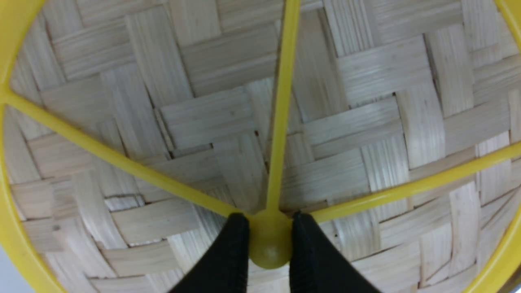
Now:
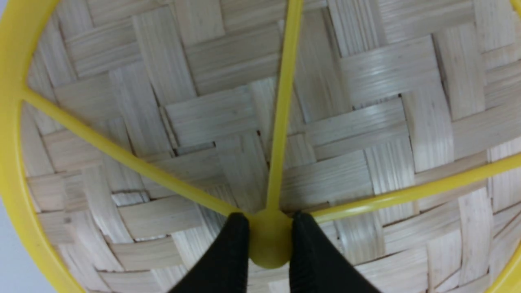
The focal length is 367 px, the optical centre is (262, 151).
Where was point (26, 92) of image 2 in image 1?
moved
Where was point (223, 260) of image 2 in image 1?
on the gripper
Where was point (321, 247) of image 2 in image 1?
on the gripper
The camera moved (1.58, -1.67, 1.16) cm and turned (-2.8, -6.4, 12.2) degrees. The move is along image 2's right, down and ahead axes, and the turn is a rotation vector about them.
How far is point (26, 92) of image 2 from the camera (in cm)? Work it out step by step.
Match in image 1: it moved, so can't triangulate
Estimated depth ~ 12.4 cm
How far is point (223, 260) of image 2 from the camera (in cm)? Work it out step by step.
Match in image 1: it moves with the camera, so can't triangulate
Estimated depth ~ 8.7 cm
